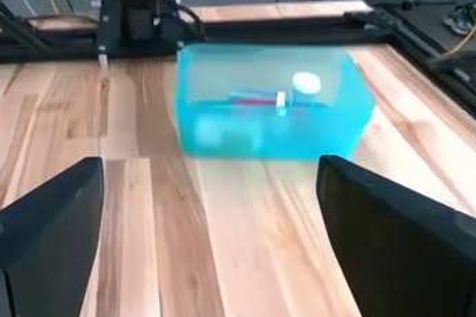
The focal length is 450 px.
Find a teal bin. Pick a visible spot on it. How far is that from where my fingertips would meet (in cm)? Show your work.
Where the fingertips would meet: pixel (217, 173), depth ~ 10.9 cm
Teal bin: pixel (289, 125), depth ~ 40.8 cm
Forward = object depth - fingertip depth = 40.8 - 10.9 = 29.9 cm
Right of the fingertips ~ 9.5 cm
Down from the fingertips ~ 0.7 cm
Distance = sqrt(forward**2 + right**2 + down**2) = sqrt(29.9**2 + 9.5**2 + 0.7**2) = 31.4 cm
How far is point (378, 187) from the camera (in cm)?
8.4
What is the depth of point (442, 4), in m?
3.101
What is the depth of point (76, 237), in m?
0.084
